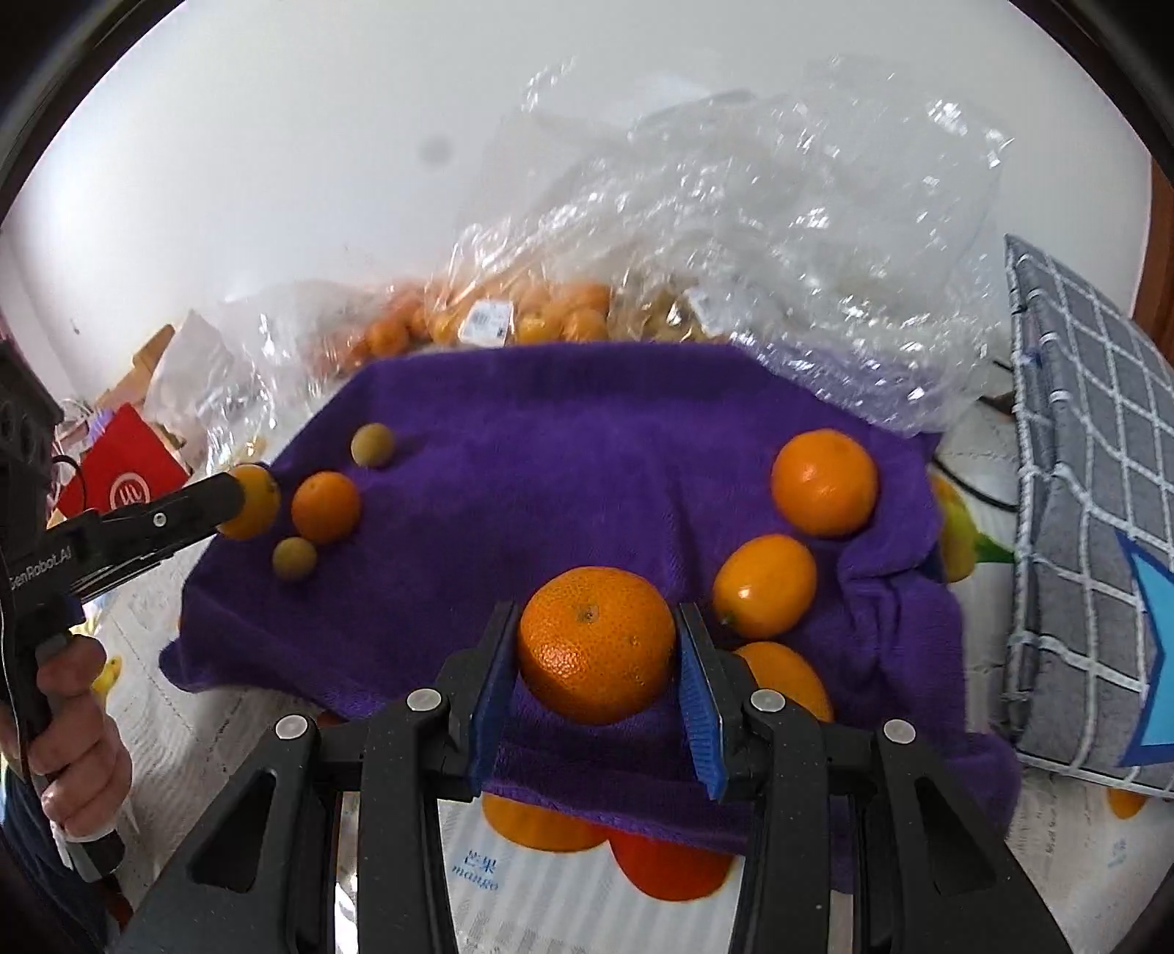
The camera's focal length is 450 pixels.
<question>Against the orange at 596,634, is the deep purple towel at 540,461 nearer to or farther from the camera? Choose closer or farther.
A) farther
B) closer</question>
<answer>A)</answer>
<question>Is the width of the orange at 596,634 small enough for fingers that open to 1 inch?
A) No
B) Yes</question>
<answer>A)</answer>
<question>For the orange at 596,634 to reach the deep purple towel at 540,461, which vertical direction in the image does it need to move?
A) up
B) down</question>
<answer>A)</answer>
